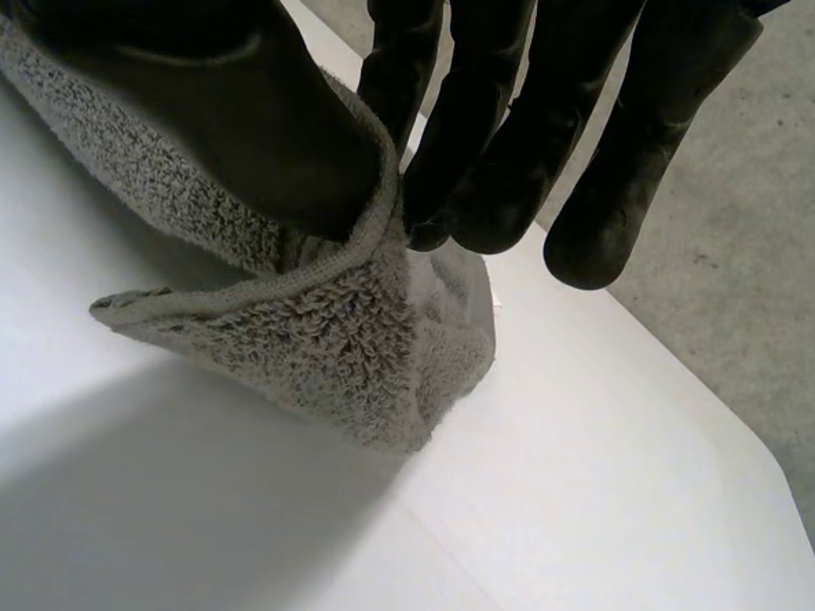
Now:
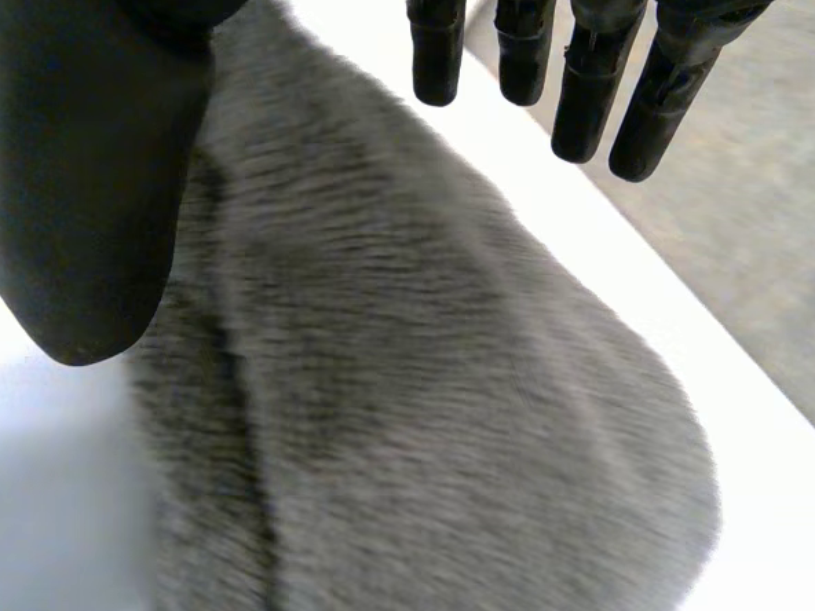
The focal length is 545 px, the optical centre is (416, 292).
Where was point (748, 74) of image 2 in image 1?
out of view
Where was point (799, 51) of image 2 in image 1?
out of view
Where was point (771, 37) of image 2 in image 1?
out of view
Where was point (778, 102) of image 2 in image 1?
out of view
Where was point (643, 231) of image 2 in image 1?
[340, 32]
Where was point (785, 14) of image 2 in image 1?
out of view
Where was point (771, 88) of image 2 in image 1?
out of view
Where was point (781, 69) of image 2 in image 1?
out of view
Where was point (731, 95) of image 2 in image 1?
out of view
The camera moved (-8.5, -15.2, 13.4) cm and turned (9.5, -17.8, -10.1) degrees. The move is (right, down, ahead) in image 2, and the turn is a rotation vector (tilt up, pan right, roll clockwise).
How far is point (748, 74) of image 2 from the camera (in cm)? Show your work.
Same point in image 1: out of view, so can't triangulate
Estimated depth ~ 57.8 cm
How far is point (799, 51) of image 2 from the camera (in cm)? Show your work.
Same point in image 1: out of view, so can't triangulate
Estimated depth ~ 54.7 cm
